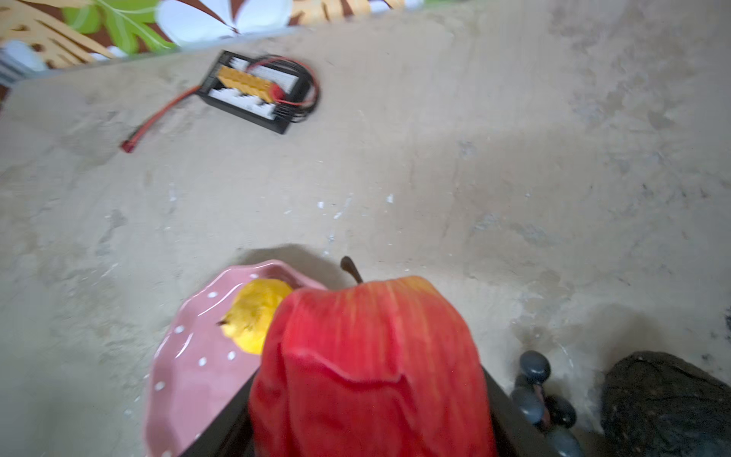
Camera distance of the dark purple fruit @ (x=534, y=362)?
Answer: Roughly 0.171 meters from the viewpoint.
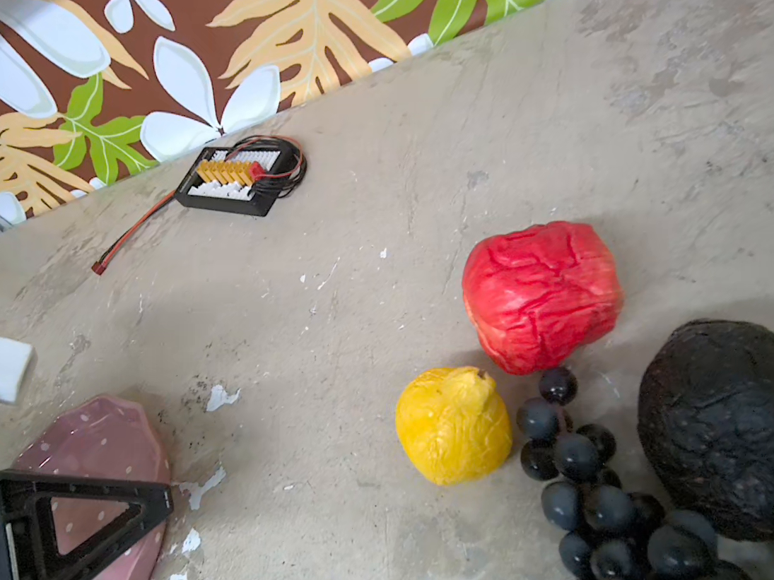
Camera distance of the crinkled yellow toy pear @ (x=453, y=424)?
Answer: Roughly 0.223 meters from the viewpoint.
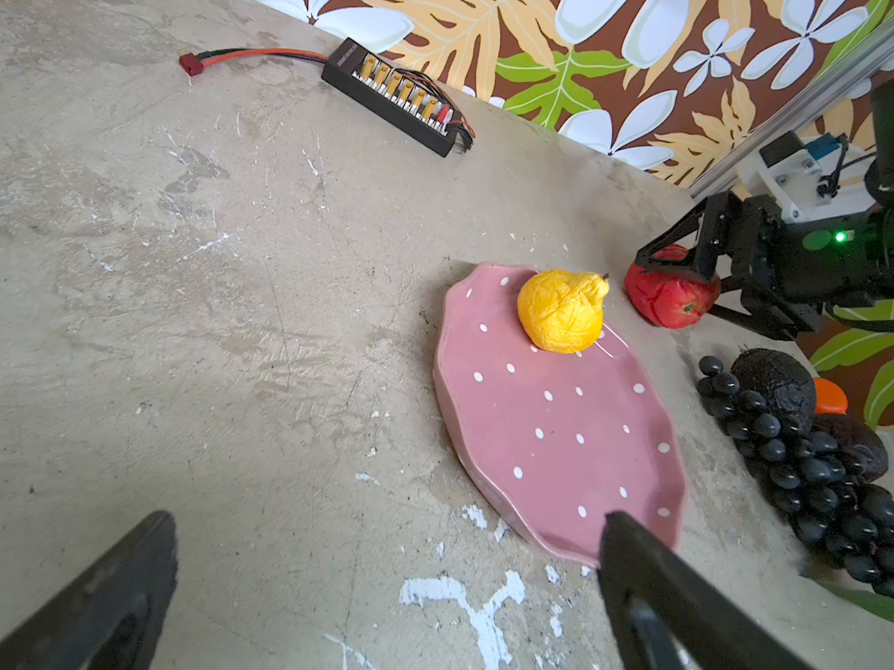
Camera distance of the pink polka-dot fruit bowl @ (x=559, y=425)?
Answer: Roughly 0.281 meters from the viewpoint.
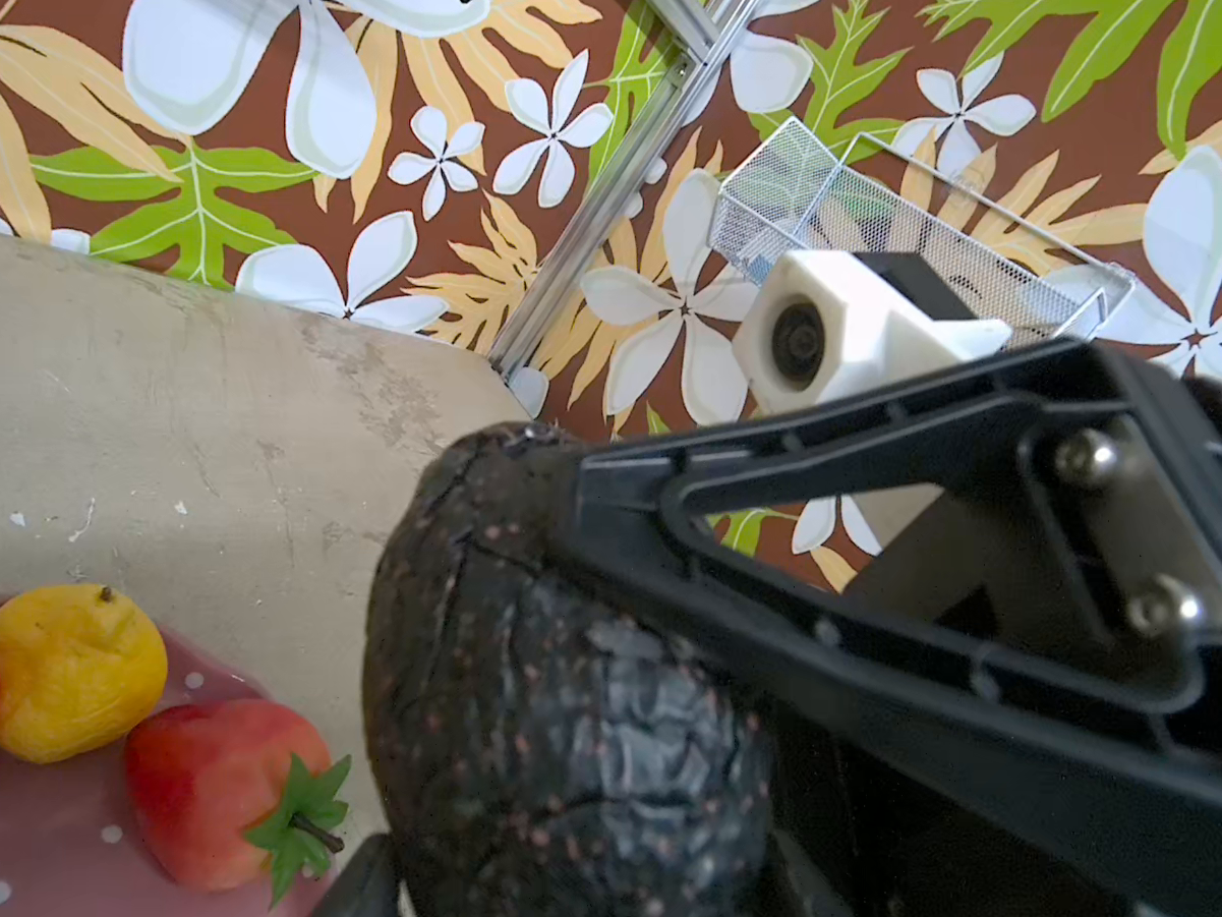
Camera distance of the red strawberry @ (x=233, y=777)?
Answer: Roughly 0.226 meters from the viewpoint.
